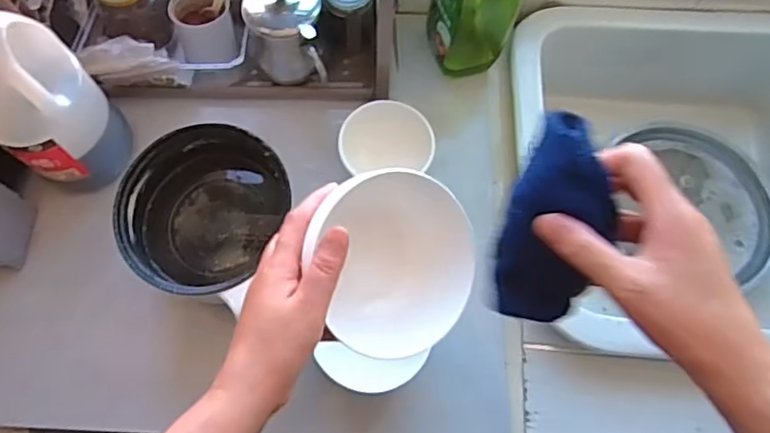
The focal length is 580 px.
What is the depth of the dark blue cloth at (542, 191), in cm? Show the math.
Edges: (583, 118), (521, 319)
Actual span: about 12.4 cm
Span in pixels = sqrt((583 - 521)^2 + (319 - 118)^2) = 210 px
Distance from the camera = focal length * actual span / span in pixels = 580 * 12.4 / 210 = 34.2 cm
